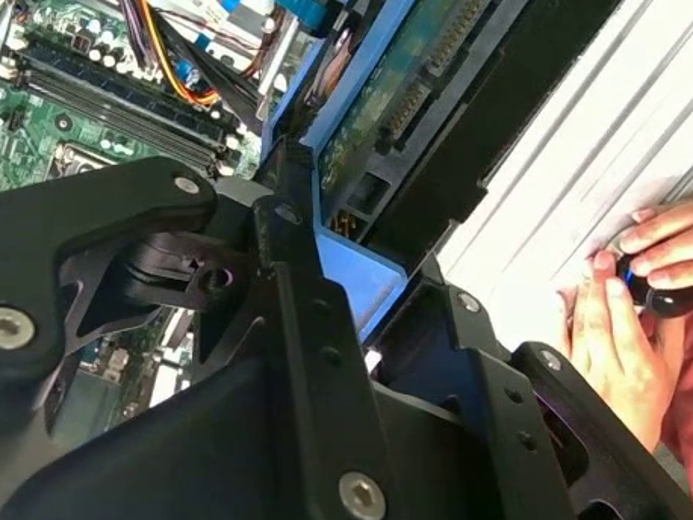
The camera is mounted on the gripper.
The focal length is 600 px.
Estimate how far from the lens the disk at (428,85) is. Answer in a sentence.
In camera coordinates, the disk at (428,85) has a depth of 0.119 metres.
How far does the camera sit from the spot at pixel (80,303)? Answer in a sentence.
From the look of it, the spot at pixel (80,303) is 0.096 metres from the camera.
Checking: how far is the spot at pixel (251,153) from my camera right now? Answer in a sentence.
The spot at pixel (251,153) has a depth from the camera of 0.411 metres.
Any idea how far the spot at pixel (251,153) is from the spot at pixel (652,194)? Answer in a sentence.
Measured in 3D, the distance from the spot at pixel (251,153) to the spot at pixel (652,194) is 0.314 metres.
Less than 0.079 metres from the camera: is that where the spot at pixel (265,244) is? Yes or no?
No
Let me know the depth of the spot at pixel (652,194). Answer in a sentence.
Relative to the camera, the spot at pixel (652,194) sits at a depth of 0.481 metres.
